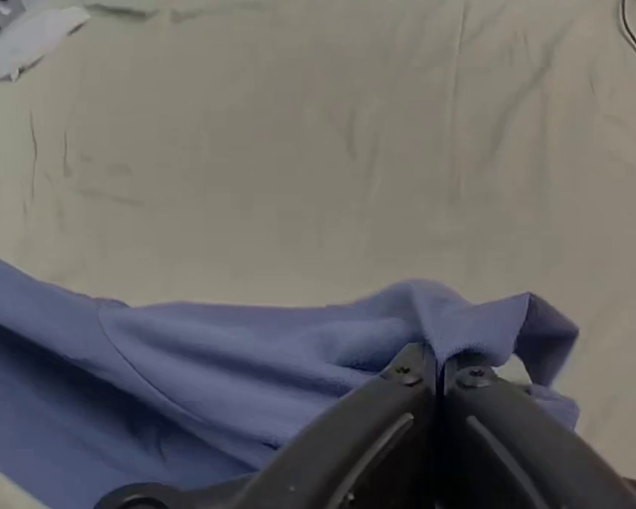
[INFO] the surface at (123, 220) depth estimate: 404 mm.
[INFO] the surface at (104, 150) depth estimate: 472 mm.
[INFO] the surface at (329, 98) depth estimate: 424 mm.
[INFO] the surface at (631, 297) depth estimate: 245 mm.
